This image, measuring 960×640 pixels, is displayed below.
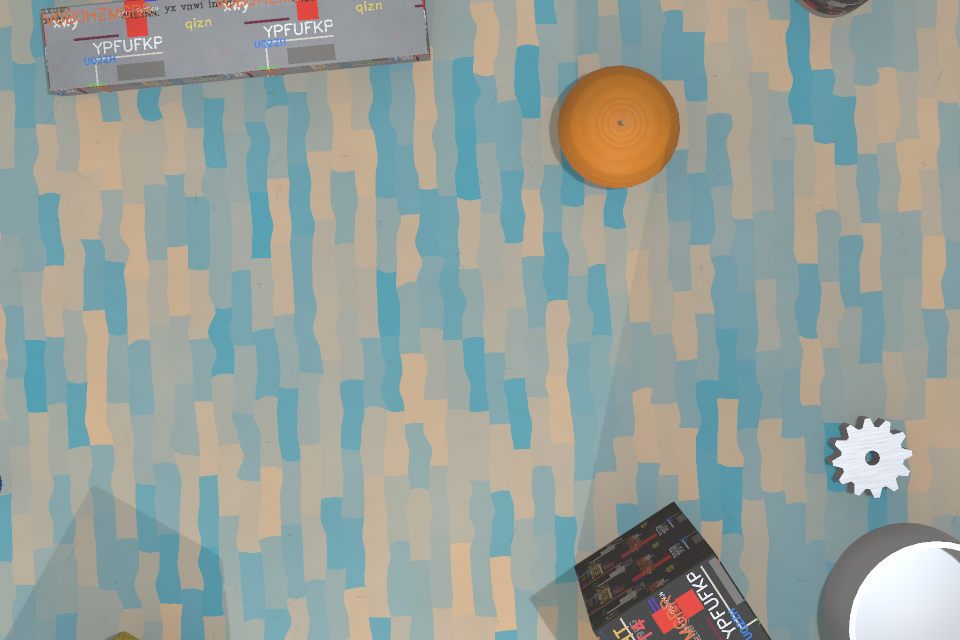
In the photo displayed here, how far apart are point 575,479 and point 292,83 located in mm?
254

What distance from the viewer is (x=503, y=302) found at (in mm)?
1135

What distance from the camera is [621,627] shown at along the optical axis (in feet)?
3.06

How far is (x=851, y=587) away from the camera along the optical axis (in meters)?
1.08

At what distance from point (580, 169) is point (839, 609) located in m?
0.26

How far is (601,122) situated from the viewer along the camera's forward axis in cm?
107.6

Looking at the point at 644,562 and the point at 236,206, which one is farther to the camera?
the point at 236,206

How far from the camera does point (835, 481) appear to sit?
1.14 metres

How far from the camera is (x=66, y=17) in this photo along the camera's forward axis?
3.595 ft

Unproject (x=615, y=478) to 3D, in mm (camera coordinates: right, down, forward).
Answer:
(71, 83, 1137)

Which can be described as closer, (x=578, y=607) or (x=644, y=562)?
(x=644, y=562)

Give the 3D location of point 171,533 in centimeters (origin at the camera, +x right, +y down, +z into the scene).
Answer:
(-16.2, 11.2, 113.8)

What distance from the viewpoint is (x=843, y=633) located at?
1.08 m

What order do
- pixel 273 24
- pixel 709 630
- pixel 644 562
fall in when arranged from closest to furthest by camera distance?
pixel 709 630 → pixel 644 562 → pixel 273 24

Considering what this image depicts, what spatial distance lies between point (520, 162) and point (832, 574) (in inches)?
10.61

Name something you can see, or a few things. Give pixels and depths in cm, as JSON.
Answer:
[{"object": "gear", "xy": [881, 459], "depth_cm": 111.6}]

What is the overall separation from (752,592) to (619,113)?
0.26 meters

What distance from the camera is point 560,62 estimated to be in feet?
3.71
